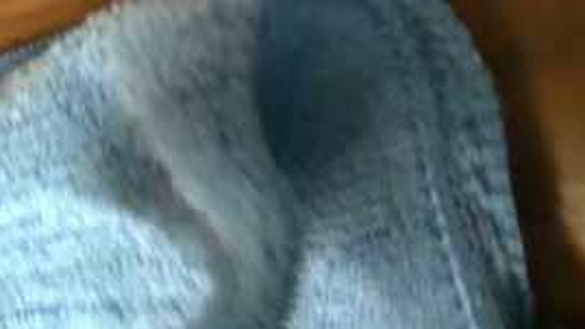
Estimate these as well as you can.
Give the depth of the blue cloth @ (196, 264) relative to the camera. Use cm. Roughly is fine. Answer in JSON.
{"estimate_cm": 12}
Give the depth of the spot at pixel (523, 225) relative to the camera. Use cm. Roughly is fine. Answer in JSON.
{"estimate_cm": 10}
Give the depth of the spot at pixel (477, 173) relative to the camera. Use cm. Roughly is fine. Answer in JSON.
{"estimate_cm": 10}
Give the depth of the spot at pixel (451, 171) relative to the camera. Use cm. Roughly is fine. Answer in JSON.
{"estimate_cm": 10}
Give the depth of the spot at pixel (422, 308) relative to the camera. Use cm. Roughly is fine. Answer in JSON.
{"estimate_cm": 10}
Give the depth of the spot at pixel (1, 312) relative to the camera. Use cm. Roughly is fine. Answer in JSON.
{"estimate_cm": 15}
